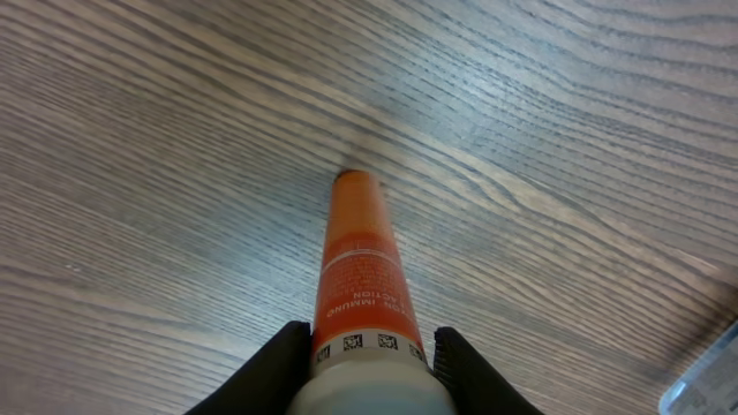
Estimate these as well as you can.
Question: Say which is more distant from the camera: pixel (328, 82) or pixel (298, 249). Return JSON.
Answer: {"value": "pixel (298, 249)"}

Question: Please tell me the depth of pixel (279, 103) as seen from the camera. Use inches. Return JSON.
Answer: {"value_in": 7.1}

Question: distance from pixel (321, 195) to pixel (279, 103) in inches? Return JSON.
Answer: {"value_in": 2.0}

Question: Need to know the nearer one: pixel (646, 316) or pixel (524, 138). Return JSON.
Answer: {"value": "pixel (524, 138)"}

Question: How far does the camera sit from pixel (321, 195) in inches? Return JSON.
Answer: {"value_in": 7.8}

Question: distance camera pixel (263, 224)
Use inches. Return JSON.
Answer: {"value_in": 8.0}

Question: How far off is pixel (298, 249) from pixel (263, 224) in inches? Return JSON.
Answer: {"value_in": 0.9}

